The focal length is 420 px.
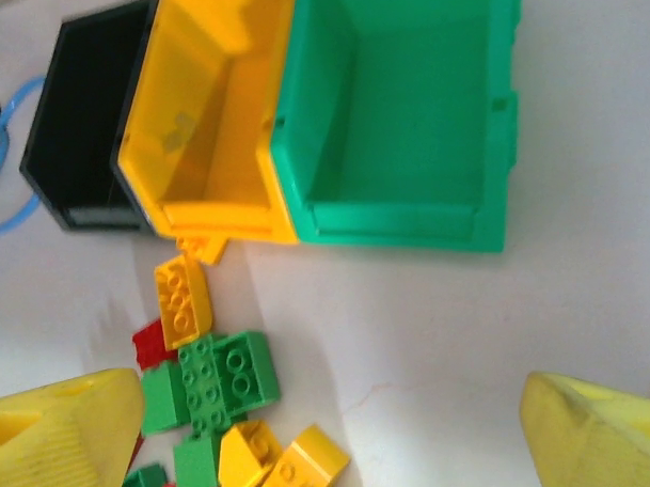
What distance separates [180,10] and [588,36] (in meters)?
0.28

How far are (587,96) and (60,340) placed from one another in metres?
0.46

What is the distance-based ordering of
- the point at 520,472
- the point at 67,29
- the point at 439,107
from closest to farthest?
the point at 520,472 < the point at 439,107 < the point at 67,29

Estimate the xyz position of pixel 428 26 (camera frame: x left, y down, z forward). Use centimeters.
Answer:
(-7.4, -15.4, 29.5)

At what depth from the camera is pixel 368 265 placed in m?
0.28

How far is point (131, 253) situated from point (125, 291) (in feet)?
0.11

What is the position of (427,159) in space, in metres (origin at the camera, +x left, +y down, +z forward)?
(-0.067, -0.055, 0.272)

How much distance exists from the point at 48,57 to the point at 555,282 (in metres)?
0.61

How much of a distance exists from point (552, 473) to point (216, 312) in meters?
0.27

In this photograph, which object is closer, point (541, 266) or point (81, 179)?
point (541, 266)

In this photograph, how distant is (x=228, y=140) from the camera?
1.137ft

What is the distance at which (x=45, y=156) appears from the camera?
346mm

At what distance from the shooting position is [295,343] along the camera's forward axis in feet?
0.94

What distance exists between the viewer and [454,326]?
9.63 inches

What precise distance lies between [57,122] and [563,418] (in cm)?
41.1

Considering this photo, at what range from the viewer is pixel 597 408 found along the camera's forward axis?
7.2 cm

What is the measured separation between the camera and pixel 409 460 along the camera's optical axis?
0.782ft

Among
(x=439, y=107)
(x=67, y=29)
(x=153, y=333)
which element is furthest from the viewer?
(x=67, y=29)

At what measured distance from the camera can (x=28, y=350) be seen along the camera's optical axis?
40.3 cm

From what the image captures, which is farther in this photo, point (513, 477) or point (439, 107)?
point (439, 107)

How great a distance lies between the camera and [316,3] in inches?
9.97

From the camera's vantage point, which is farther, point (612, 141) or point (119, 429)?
point (612, 141)

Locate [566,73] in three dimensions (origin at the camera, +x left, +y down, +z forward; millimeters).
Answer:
(-146, -103, 251)
